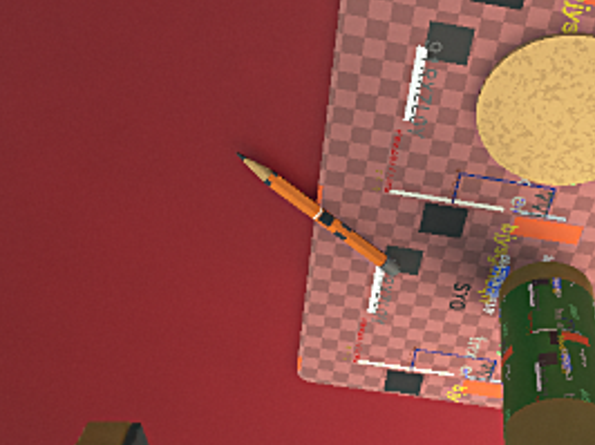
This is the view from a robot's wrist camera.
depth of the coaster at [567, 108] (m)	0.41
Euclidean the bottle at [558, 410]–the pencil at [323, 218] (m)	0.18
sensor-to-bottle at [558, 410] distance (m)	0.41
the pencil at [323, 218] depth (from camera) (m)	0.49
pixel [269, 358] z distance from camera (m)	0.61
